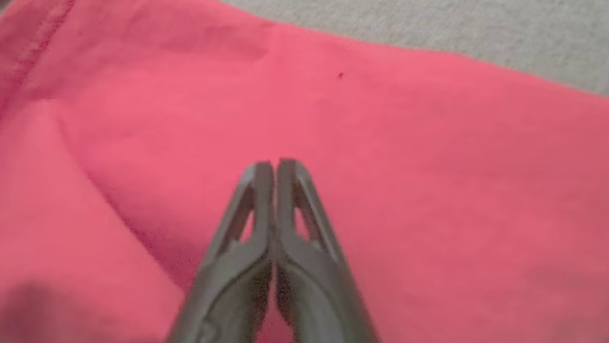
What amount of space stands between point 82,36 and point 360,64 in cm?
10.3

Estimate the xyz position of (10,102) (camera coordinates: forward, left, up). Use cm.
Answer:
(16.8, 10.1, 2.4)

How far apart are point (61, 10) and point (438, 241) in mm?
151

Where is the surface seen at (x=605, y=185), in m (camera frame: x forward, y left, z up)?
(0.102, -0.057, -0.003)

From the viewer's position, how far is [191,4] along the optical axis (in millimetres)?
170

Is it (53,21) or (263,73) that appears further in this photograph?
(53,21)

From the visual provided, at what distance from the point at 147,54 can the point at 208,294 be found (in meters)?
0.117

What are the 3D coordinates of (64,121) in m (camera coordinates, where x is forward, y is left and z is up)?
(0.159, 0.077, 0.016)

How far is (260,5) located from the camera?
9.31 inches

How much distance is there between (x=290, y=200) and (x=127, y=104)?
0.286 ft

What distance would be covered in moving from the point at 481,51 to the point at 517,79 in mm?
67

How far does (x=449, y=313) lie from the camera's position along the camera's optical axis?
0.323 ft

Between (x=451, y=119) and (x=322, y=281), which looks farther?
(x=451, y=119)

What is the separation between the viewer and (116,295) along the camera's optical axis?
0.095 metres

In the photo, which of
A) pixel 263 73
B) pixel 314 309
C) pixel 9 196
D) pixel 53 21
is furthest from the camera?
pixel 53 21

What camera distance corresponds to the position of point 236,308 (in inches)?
2.93

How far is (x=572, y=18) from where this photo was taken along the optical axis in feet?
0.589

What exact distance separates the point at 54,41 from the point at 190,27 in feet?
0.168

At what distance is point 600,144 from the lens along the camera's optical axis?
0.105m

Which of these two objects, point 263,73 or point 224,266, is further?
point 263,73

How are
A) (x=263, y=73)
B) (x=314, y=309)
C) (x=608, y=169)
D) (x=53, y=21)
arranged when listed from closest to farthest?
(x=314, y=309)
(x=608, y=169)
(x=263, y=73)
(x=53, y=21)

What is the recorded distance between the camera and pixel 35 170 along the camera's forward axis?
5.10 inches

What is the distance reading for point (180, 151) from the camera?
136 millimetres
